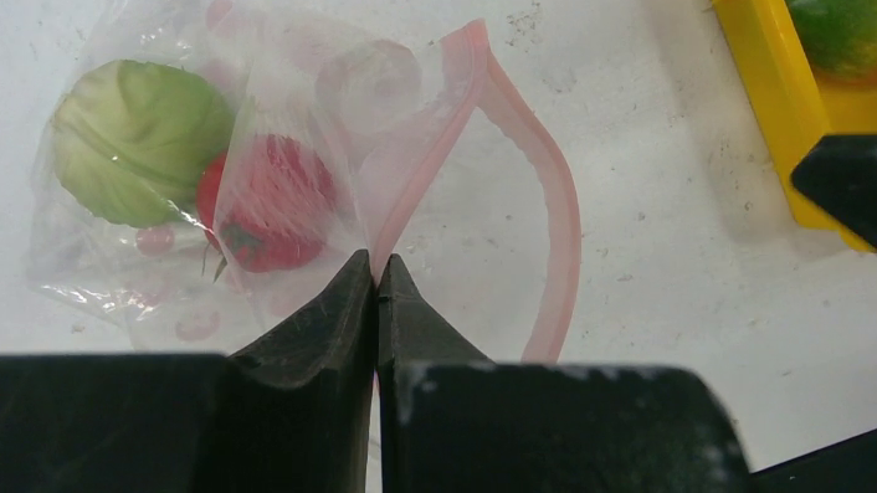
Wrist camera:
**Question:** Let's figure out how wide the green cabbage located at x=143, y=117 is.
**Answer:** 0.079 metres.

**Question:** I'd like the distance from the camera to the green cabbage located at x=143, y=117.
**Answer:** 0.282 metres.

